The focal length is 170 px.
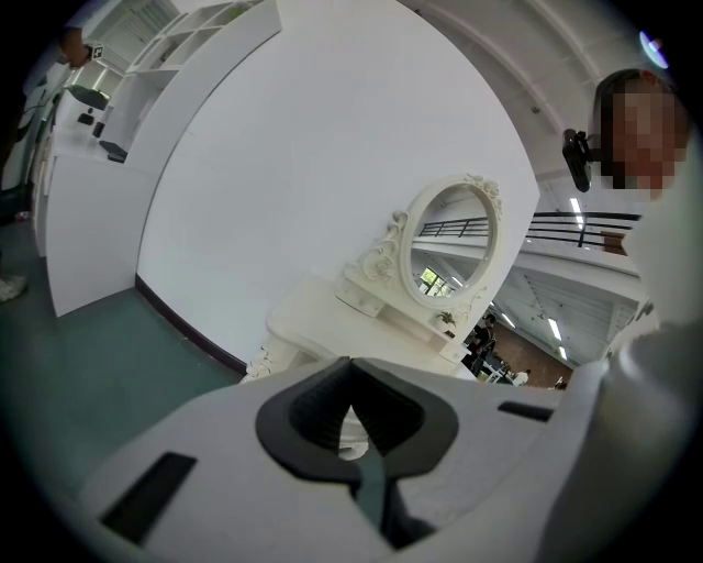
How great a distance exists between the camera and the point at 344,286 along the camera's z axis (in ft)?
1.861

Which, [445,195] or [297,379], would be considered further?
[445,195]

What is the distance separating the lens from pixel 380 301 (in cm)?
58.9

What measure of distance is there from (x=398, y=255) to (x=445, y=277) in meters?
0.282

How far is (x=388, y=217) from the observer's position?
65.7 cm

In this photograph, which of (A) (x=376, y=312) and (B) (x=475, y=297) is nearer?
(A) (x=376, y=312)

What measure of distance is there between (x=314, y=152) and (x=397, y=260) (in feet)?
1.841

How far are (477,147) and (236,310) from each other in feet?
4.778

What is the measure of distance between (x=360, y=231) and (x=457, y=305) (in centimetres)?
60.2

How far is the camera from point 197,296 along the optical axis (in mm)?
665

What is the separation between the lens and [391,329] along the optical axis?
0.629 m

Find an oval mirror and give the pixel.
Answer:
(453,245)

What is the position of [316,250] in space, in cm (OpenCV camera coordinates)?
(-13.7, -10.8, 66.7)

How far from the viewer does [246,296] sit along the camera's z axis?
68.6 centimetres

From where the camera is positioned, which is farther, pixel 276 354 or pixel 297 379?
pixel 276 354

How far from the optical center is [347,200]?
0.630 m

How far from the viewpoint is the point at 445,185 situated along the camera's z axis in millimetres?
604

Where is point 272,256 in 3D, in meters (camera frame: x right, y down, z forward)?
(-0.326, -0.083, 0.658)
